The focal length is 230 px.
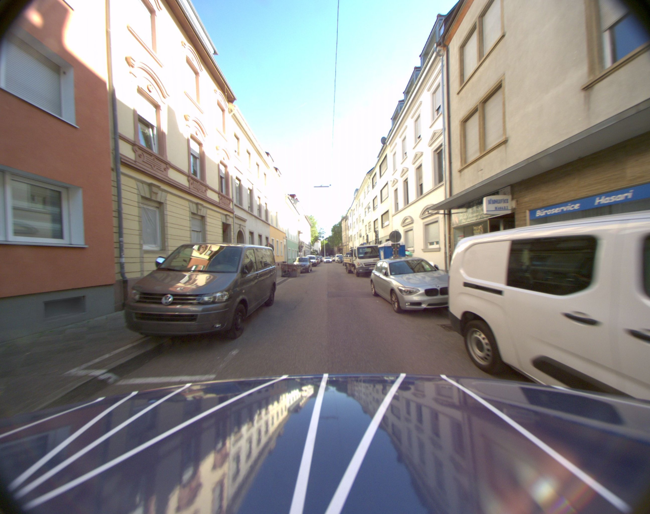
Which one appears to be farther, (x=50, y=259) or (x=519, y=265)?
(x=50, y=259)

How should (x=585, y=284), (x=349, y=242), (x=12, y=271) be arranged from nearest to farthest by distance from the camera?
(x=585, y=284) < (x=12, y=271) < (x=349, y=242)

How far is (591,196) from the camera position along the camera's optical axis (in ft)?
16.7

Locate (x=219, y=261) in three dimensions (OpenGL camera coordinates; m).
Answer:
(-3.50, -0.06, -7.50)

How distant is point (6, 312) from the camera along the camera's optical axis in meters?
4.10

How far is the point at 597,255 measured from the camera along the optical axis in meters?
1.66

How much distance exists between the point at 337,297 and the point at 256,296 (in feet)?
14.1

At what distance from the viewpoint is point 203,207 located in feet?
35.4

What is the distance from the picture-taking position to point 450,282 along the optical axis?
3.48m

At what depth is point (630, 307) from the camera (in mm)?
1444

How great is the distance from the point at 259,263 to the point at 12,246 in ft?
15.2

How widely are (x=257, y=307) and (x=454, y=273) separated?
14.9 feet

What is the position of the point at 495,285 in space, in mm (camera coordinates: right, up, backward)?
(1922, -300, -2599)

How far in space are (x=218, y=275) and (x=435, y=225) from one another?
40.3ft

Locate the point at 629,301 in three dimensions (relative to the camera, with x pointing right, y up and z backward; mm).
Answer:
(1932, -264, -1457)

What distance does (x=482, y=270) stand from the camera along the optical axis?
283 cm

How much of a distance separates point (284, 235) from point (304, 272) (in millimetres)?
9093

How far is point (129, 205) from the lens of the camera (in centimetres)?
684

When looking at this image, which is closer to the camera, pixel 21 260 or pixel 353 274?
pixel 21 260

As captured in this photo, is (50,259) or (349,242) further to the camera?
(349,242)

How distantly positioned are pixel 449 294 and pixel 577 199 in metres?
4.86

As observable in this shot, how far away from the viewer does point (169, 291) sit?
3.89m

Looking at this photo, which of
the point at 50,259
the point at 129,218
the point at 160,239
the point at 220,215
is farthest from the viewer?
the point at 220,215
